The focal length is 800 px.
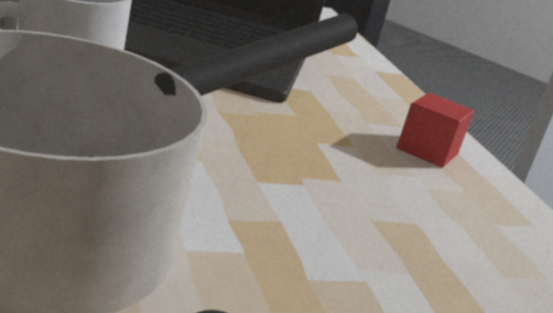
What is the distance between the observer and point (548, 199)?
74.21 inches

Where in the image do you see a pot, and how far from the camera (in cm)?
(39, 206), 36.4 cm

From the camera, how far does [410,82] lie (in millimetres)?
910

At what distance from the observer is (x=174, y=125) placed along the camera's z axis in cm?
48.6

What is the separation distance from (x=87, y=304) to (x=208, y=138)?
0.262 m

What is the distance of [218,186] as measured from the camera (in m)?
0.573

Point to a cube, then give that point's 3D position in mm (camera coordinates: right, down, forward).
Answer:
[434, 130], at (137, -23, 696)

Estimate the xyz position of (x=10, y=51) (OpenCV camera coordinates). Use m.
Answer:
(-0.165, -0.065, 0.490)

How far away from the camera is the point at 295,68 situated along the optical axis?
82.0 cm

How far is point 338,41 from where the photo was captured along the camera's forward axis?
0.581 metres

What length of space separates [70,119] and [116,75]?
0.149 feet

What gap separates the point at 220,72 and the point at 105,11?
0.099 meters

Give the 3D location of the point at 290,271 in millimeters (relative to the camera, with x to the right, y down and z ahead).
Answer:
(9, 71, 495)

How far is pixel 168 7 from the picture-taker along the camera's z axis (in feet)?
2.983

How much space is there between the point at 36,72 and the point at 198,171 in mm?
142

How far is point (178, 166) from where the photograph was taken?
40.6cm
